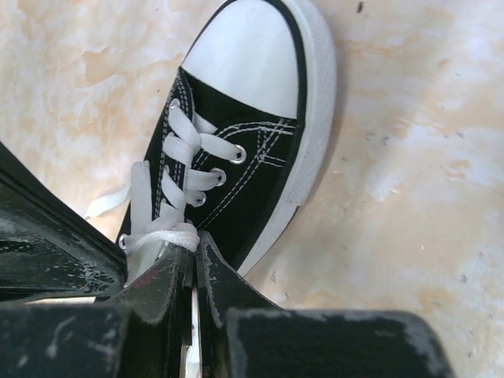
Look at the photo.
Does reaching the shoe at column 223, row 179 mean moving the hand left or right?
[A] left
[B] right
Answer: [B]
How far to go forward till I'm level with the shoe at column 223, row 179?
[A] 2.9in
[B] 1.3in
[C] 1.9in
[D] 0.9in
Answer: [B]
